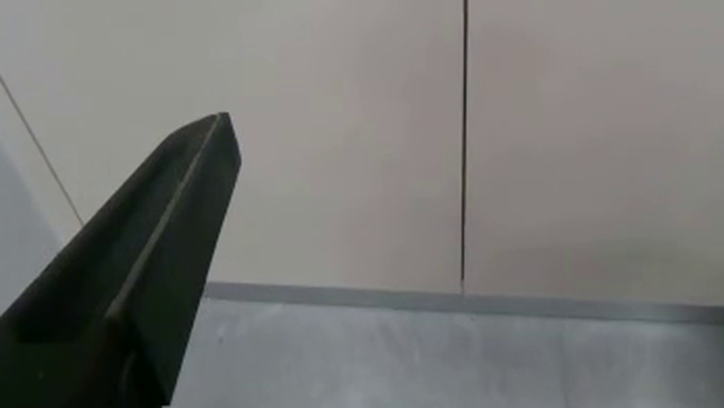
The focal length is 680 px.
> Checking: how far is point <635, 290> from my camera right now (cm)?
It's 64.7 cm away.
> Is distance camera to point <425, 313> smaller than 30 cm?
nope
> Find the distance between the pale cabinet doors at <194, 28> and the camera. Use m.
The pale cabinet doors at <194, 28> sits about 0.497 m away.
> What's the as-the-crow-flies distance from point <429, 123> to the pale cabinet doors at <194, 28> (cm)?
It's about 18.7 cm.
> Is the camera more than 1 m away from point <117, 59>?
nope
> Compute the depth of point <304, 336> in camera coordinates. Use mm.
Roughly 793 mm.
